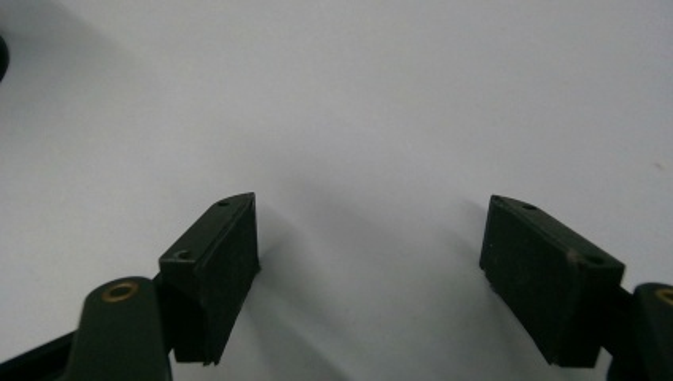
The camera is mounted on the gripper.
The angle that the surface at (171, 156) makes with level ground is 0 deg.
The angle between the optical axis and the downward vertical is 30 deg.
